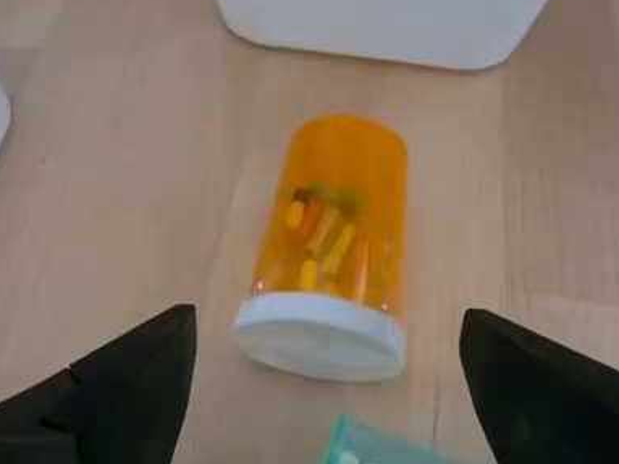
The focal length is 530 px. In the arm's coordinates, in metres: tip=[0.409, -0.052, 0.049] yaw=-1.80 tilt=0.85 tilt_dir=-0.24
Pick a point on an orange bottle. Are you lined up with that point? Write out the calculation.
Orange bottle: at (332, 240)
Going straight down, the gripper lands at: (315, 391)
Gap right in the image: about 0.004 m
Gap up in the image: about 0.035 m
Image right, in the arm's axes = (cos(yaw), sin(yaw)) = (cos(-1.80), sin(-1.80)) = (-0.227, -0.974)
Image up, in the arm's axes = (-sin(yaw), cos(yaw)) = (0.974, -0.227)
Move = gap right * image right + gap up * image up = 0.004 * (-0.227, -0.974) + 0.035 * (0.974, -0.227) = (0.033, -0.012) m
Goal = tip + move = (0.409, -0.052) + (0.033, -0.012) = (0.442, -0.064) m
Distance to move = sqrt(0.033^2 + (-0.012)^2) = 0.035 m
Lined up (within 0.02 m)? 0.035 >= 0.02, so no
